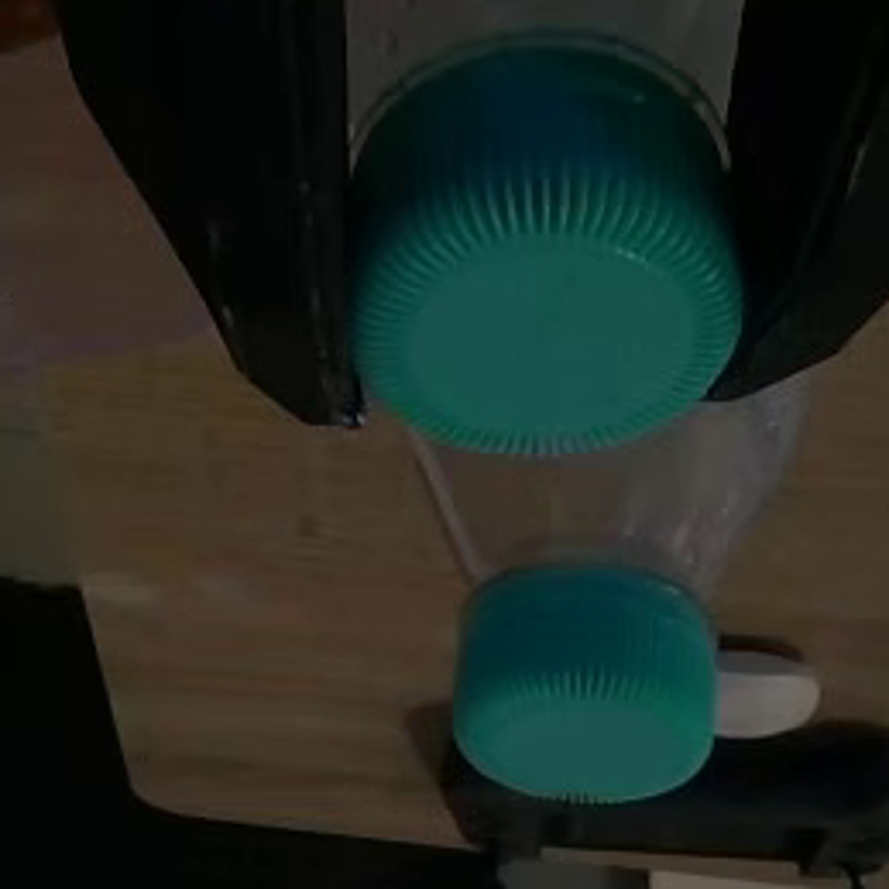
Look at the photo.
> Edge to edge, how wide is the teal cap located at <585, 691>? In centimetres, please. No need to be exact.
3 centimeters
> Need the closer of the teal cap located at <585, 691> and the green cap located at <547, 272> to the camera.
The green cap
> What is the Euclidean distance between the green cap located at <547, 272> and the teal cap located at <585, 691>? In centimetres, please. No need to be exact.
7 centimeters
